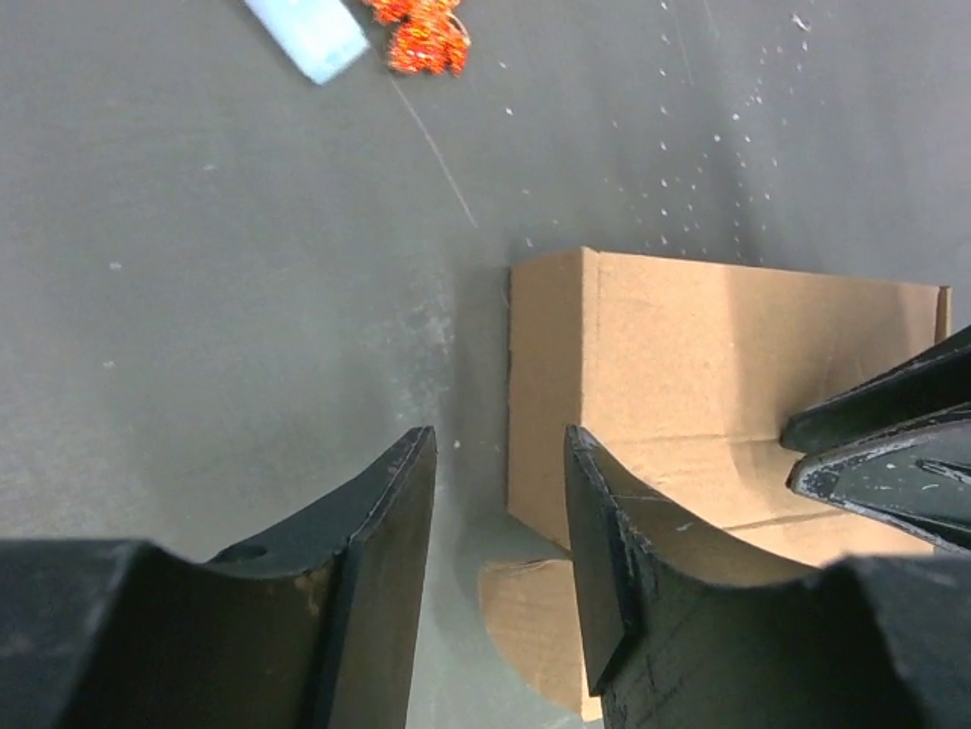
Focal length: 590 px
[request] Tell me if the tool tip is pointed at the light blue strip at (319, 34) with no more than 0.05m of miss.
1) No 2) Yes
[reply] 1
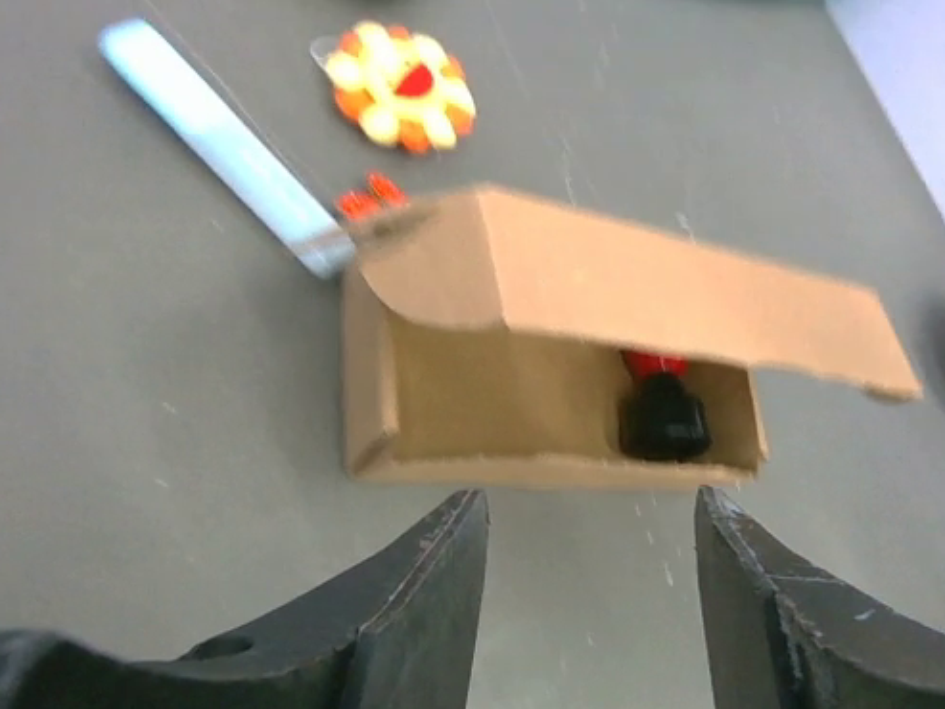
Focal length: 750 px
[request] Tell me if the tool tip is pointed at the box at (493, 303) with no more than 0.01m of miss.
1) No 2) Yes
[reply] 1
